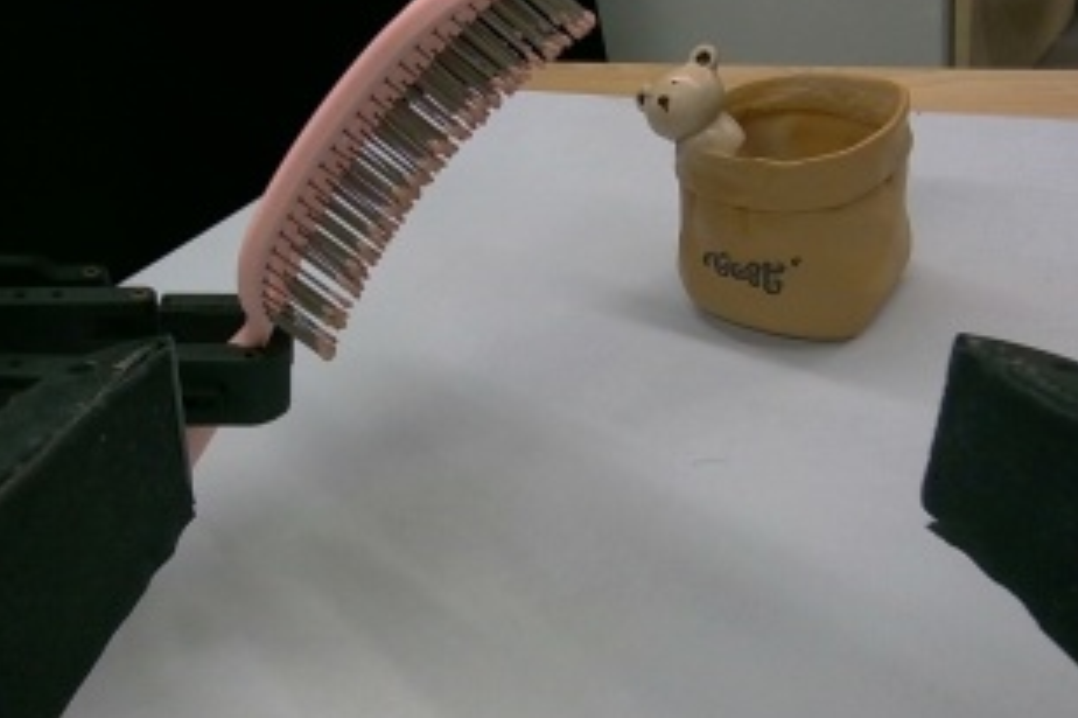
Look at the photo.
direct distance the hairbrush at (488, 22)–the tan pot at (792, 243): 5in
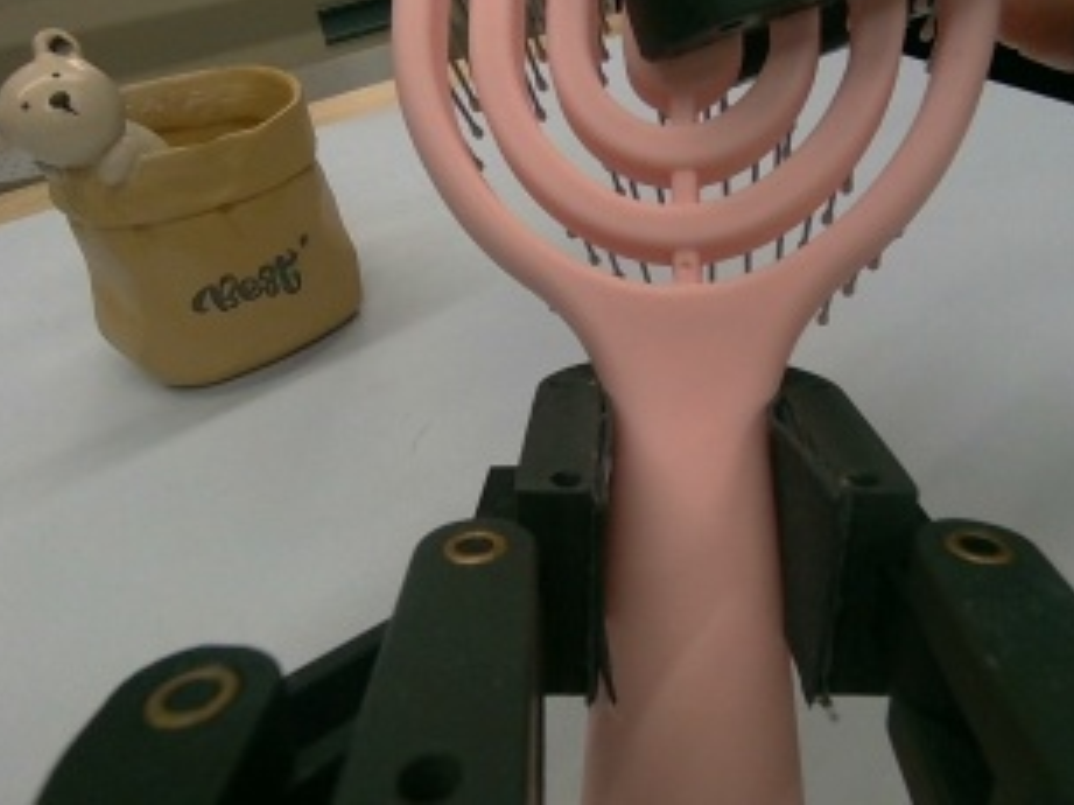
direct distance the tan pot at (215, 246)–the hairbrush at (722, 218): 8in
